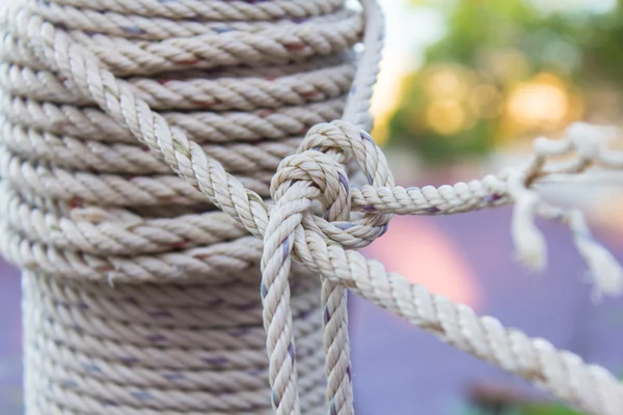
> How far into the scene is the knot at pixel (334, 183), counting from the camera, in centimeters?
51.5
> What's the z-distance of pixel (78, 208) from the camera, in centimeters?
54.2
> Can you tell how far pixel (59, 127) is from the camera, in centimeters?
54.0
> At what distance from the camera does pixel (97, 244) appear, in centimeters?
53.7
